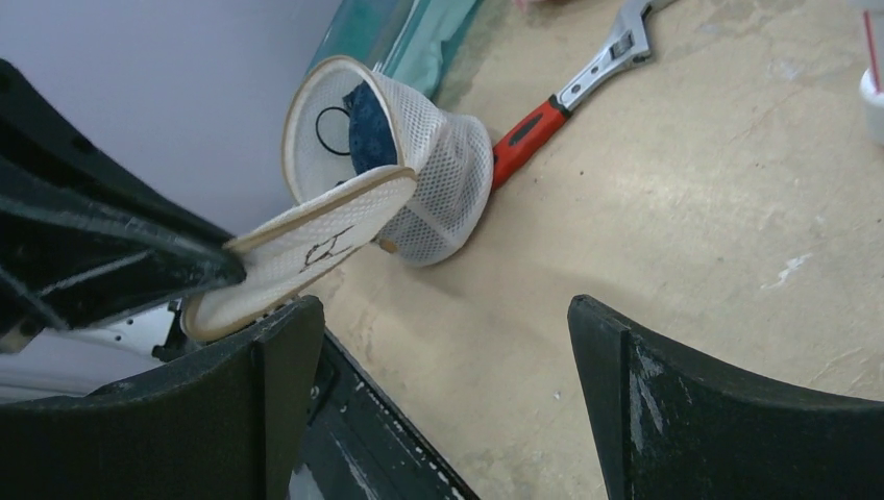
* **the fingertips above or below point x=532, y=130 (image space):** Below.
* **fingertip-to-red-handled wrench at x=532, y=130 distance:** 295 mm.
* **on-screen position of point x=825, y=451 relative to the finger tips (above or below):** Below.
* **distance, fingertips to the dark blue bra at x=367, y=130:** 288 mm.
